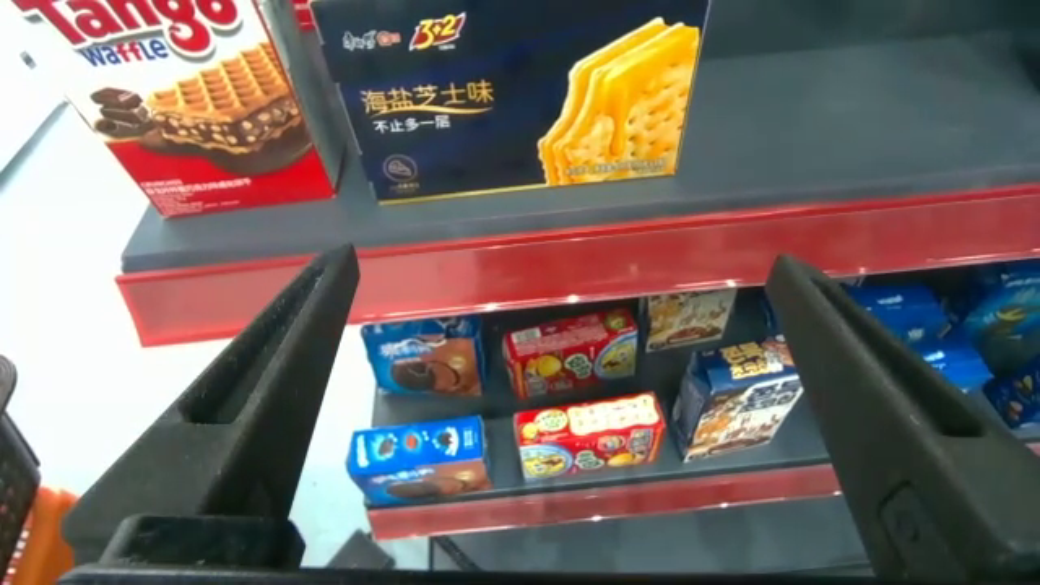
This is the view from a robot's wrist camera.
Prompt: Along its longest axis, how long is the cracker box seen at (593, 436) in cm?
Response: About 14 cm

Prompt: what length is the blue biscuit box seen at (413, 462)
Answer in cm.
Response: About 13 cm

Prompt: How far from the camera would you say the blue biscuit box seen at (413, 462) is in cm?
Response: About 49 cm

